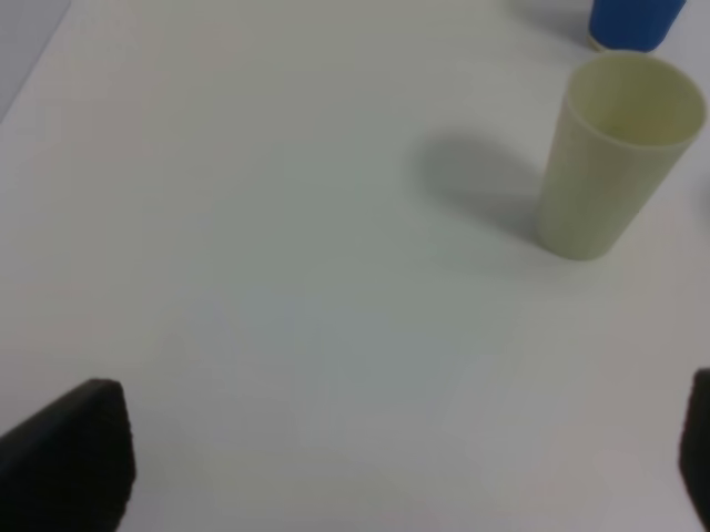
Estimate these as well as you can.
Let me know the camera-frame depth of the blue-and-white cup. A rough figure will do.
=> around 49 centimetres
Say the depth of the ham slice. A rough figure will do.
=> I don't see any ham slice in this image.
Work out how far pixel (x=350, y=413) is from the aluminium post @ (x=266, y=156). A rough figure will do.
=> I can't see the aluminium post here.
